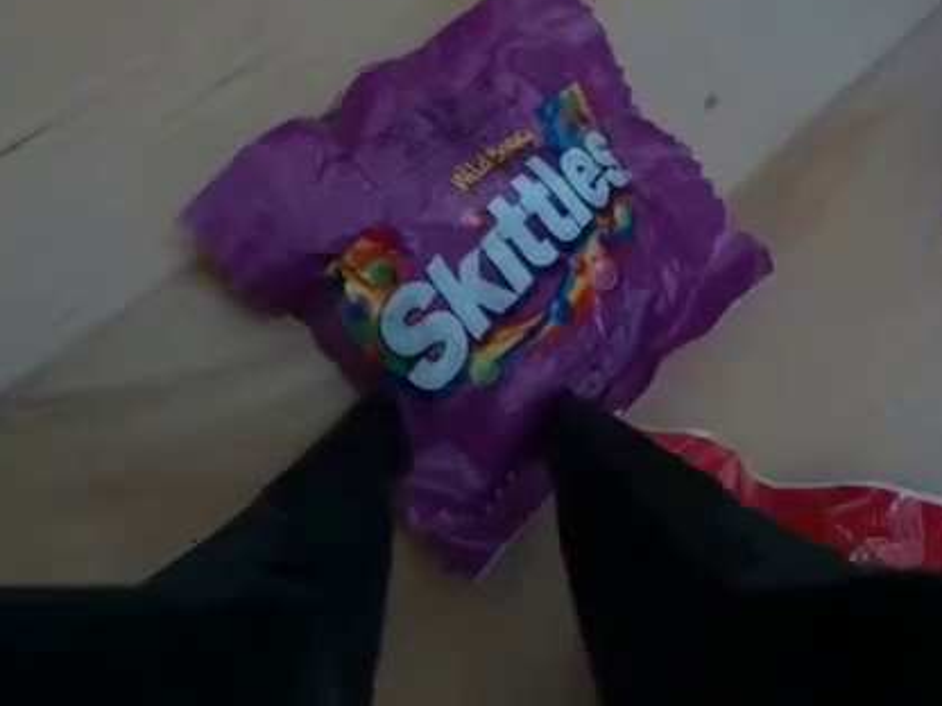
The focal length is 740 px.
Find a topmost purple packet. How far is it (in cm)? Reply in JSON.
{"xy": [492, 234], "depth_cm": 10.6}
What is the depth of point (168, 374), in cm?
10.2
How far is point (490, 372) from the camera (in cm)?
10.2
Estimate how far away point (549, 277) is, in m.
0.107
